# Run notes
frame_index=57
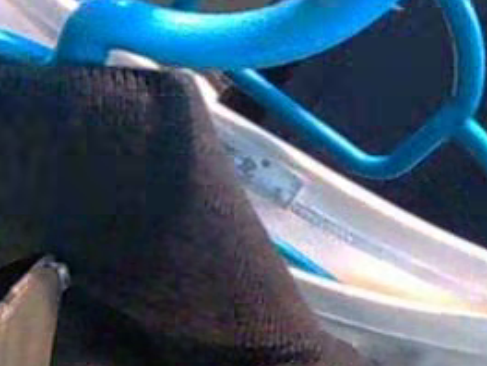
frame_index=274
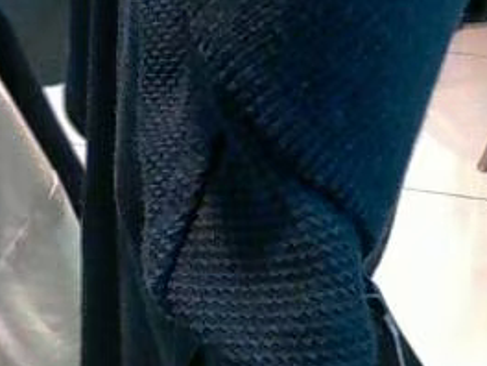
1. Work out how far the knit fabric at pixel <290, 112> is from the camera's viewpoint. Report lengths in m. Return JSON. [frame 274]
{"estimate_m": 0.069}
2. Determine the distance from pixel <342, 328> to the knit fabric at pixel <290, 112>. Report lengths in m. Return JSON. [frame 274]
{"estimate_m": 0.021}
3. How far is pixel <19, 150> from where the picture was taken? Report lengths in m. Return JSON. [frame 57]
{"estimate_m": 0.098}
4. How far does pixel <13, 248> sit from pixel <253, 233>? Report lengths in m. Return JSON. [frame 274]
{"estimate_m": 0.395}
